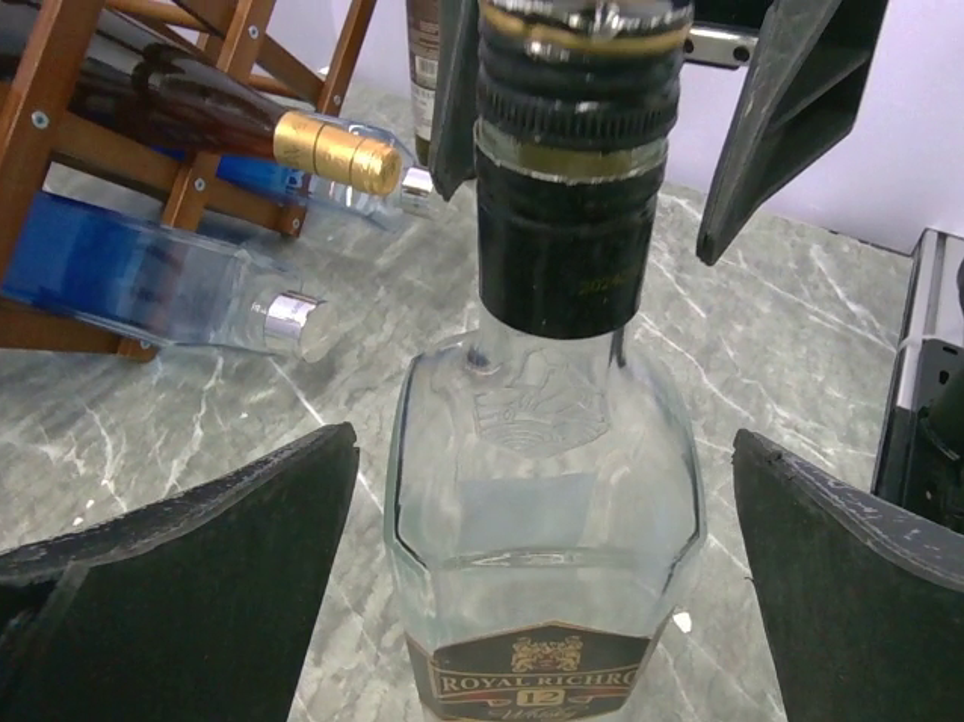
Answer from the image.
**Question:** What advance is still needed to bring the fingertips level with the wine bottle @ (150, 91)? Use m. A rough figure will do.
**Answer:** about 0.25 m

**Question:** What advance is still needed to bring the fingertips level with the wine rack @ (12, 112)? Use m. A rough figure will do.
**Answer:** about 0.19 m

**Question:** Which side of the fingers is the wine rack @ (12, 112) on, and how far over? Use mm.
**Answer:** left 250 mm

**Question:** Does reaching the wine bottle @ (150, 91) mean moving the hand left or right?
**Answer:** left

